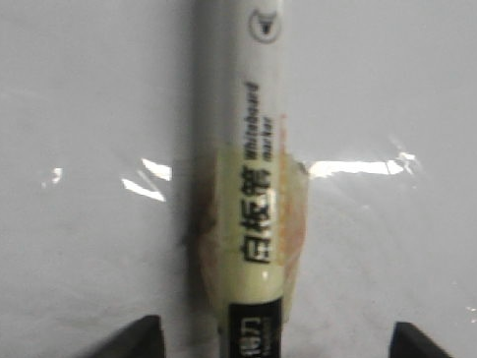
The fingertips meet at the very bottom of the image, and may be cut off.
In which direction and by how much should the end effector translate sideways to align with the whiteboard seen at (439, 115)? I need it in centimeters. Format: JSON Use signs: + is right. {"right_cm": 5.0}
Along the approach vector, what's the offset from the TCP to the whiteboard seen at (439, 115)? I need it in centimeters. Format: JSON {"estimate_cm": 5.0}
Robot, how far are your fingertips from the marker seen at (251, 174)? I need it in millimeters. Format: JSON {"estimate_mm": 44}
